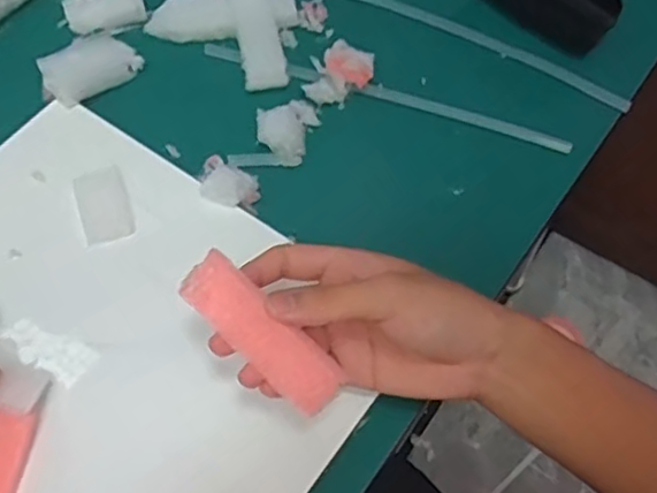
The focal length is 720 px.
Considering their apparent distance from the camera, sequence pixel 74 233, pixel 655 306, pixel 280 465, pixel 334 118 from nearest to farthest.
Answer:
1. pixel 280 465
2. pixel 74 233
3. pixel 334 118
4. pixel 655 306

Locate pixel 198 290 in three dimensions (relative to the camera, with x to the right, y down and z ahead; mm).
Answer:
(-61, 22, 348)

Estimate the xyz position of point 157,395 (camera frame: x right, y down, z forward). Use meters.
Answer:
(-0.096, 0.085, 0.408)

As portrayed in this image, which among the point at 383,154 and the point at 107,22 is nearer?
the point at 383,154

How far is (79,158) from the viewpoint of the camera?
484 mm

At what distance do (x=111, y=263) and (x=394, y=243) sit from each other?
17.8cm

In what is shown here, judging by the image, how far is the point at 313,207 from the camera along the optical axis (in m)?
0.482

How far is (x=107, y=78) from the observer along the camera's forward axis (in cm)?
52.3

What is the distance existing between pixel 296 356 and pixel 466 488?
85.6 centimetres

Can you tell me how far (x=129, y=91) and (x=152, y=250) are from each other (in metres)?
0.137

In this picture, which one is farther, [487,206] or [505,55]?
[505,55]

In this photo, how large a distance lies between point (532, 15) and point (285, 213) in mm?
254

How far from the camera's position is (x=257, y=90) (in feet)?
1.695

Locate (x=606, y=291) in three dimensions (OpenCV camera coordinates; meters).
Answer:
(0.512, 0.084, 1.275)

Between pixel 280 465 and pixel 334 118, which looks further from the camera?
pixel 334 118

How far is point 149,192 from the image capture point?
470mm

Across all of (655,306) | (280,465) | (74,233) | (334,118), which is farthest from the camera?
(655,306)

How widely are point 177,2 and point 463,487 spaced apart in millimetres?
847

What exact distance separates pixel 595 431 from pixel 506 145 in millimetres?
208

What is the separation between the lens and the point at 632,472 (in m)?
0.379

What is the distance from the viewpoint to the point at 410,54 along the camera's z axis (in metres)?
0.530

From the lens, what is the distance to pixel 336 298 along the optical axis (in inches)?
13.38

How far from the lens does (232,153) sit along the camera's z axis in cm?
49.2
